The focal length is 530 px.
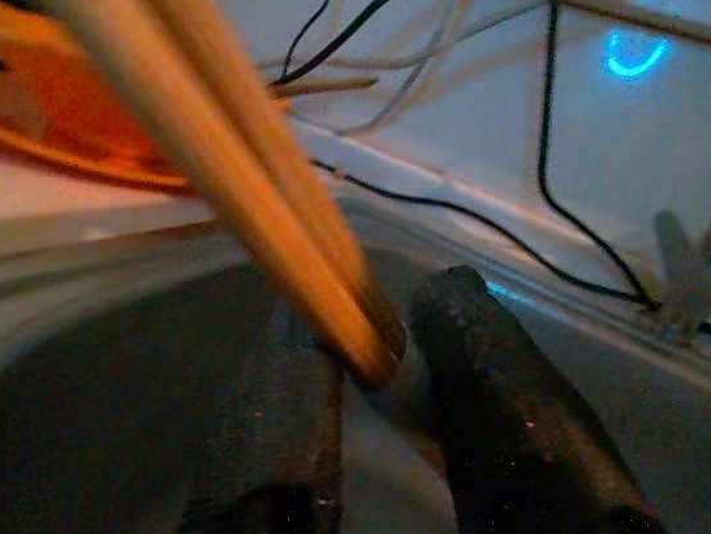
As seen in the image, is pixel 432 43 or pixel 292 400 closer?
pixel 292 400

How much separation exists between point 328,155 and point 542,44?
20.5 centimetres

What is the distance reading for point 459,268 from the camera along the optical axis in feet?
0.305

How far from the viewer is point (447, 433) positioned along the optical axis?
0.073 metres

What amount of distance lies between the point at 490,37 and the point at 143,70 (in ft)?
1.368

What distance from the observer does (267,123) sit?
0.062 m

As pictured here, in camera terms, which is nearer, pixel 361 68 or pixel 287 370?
pixel 287 370

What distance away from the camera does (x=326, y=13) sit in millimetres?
458

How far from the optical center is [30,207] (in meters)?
0.232

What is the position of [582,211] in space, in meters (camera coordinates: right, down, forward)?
(0.180, -0.044, 0.414)

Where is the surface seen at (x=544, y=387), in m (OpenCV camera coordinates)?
(0.023, 0.015, 0.065)

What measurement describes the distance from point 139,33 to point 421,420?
0.202 ft

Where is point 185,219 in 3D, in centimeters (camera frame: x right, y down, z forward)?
(-9.3, -2.6, 28.2)

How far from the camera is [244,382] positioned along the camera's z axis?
68 millimetres

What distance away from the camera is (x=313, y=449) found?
2.28 inches

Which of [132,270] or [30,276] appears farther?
[132,270]

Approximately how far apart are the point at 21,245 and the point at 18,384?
0.218ft

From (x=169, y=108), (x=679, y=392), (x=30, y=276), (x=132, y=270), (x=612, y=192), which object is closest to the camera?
(x=169, y=108)

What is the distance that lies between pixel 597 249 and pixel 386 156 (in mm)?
195

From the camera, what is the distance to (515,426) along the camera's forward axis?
0.062 m

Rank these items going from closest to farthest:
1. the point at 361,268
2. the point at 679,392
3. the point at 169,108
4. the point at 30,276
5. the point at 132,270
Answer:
1. the point at 169,108
2. the point at 361,268
3. the point at 30,276
4. the point at 132,270
5. the point at 679,392

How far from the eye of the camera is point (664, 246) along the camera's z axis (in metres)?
0.335

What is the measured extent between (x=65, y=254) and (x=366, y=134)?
33.0 centimetres
